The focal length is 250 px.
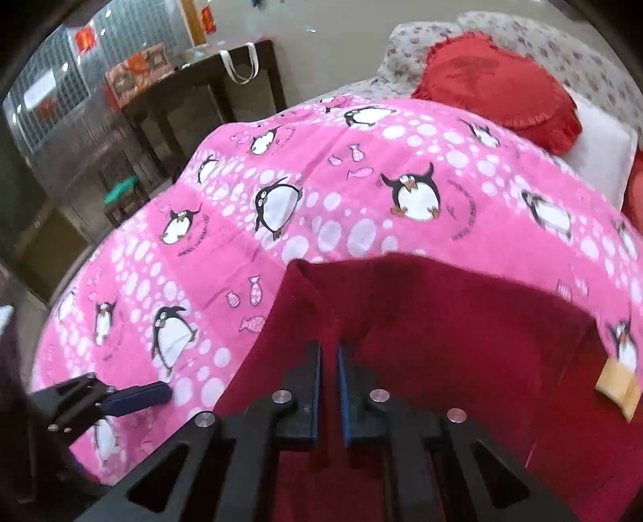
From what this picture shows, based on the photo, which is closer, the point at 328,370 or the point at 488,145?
the point at 328,370

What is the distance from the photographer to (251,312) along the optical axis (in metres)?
0.173

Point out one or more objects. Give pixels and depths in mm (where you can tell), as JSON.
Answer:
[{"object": "yellow tag", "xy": [619, 385]}, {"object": "dark wooden table", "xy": [222, 102], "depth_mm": 1630}, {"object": "red garment", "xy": [461, 321], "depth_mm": 98}, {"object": "white pillow", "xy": [603, 160]}]

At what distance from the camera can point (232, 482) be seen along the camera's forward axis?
0.039 metres

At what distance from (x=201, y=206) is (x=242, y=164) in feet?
0.210

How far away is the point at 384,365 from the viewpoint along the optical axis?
0.358ft

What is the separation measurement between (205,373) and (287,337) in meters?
0.077

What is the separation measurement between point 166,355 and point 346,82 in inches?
55.25

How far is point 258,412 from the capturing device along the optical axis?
66mm

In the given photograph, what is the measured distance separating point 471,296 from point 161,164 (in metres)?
2.260

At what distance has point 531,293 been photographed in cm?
8.8

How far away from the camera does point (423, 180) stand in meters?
0.155

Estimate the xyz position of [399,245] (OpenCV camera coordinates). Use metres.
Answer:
(0.045, -0.023, 0.139)

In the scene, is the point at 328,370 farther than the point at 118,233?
No

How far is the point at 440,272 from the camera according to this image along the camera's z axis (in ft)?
0.358

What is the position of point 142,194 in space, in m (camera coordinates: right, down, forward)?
(-1.263, -0.638, 1.318)

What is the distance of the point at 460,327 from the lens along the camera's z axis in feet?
0.319

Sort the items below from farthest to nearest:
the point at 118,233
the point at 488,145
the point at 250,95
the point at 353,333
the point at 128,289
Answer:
the point at 250,95
the point at 118,233
the point at 128,289
the point at 488,145
the point at 353,333
